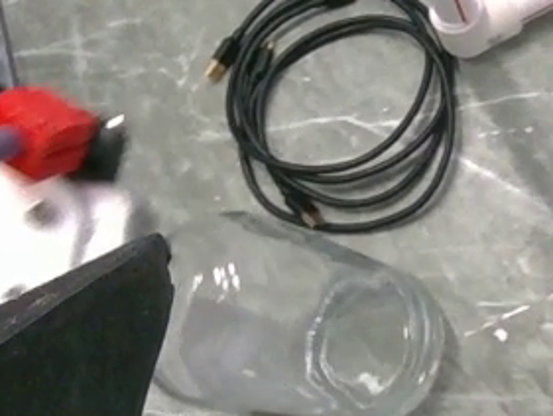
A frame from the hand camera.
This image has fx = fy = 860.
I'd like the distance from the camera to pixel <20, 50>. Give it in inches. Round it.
About 27 inches.
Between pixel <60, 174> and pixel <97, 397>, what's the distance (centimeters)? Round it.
About 10 centimeters.
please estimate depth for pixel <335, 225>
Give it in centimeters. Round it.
About 54 centimeters.
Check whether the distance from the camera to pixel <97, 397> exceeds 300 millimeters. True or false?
False.
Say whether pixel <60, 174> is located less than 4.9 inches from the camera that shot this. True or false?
False.
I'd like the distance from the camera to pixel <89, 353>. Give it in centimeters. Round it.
About 13 centimeters.
